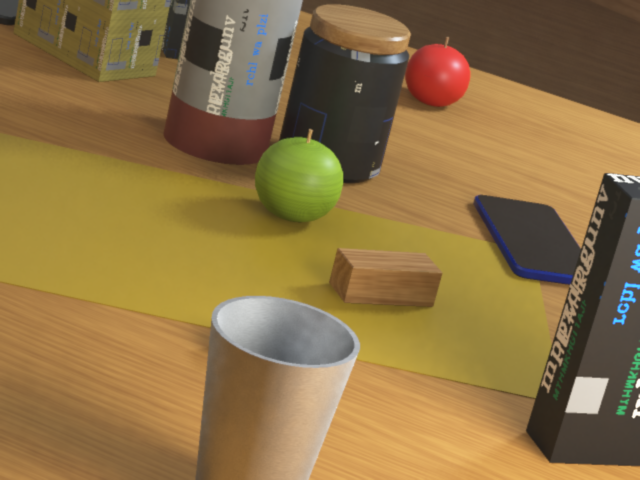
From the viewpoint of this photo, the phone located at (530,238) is one hundred forty-nine centimetres away.
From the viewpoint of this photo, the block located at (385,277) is one hundred thirty-one centimetres away.
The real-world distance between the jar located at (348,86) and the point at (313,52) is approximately four centimetres.
